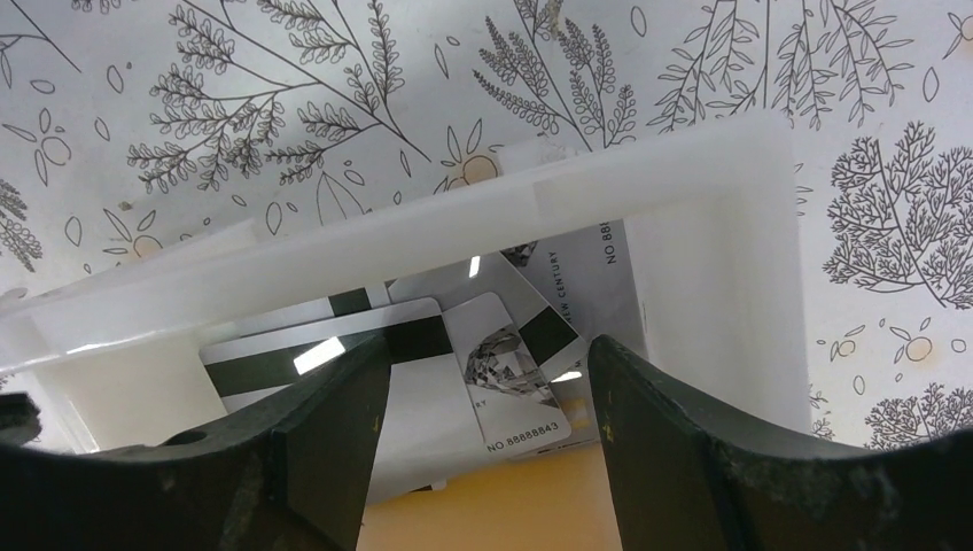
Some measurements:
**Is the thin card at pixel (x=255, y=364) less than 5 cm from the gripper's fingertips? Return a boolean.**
false

